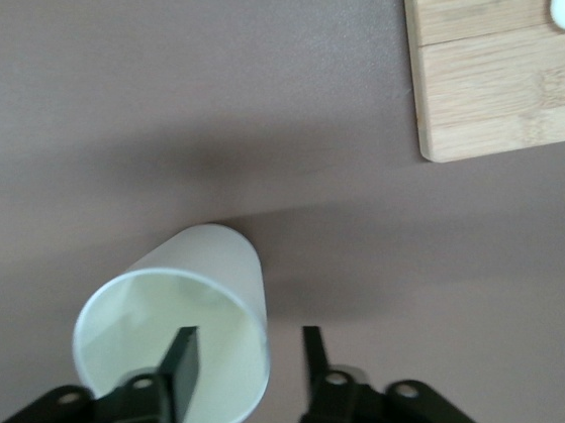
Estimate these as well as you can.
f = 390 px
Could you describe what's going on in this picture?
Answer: A plain grey-brown surface is seen from above, with a pale, hollow cup-like object near two black gripper fingers at the bottom edge. One finger overlaps the open end of the cup in the view. Part of a light wooden board shows in the top right corner.
I'd like to know which is nearer the camera: the cup at (214,253) or the point at (101,239). Format: JSON
Answer: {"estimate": "cup at (214,253)"}
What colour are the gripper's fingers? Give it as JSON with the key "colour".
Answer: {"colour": "black"}
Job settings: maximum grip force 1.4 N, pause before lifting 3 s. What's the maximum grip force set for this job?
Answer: The maximum grip force is set to 1.4 N.
Which of the point at (36,59) or the point at (12,316) is the shorter distance from the camera? Format: JSON
Answer: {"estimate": "point at (36,59)"}
For this image, determine the depth of the point at (41,15). Answer in centimeters. Format: JSON
Answer: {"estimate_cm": 18.8}
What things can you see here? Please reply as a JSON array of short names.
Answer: ["white cup", "wooden board", "black gripper fingers", "grey-brown surface"]
